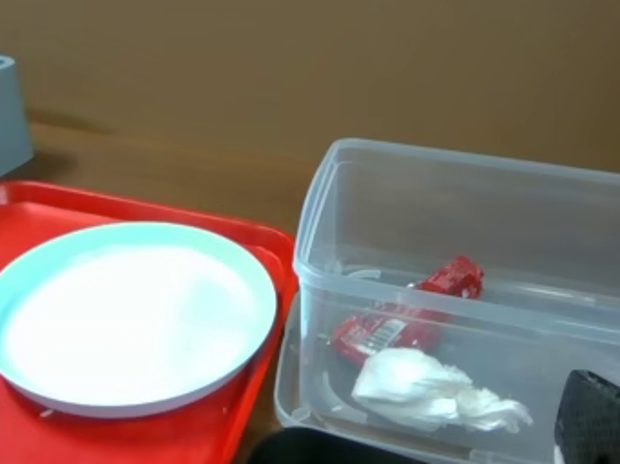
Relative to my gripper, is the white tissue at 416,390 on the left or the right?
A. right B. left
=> A
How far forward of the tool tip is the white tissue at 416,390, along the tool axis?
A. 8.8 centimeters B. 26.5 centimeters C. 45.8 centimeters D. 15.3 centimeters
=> D
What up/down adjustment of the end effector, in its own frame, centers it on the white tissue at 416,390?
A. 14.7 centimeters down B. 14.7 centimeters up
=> A
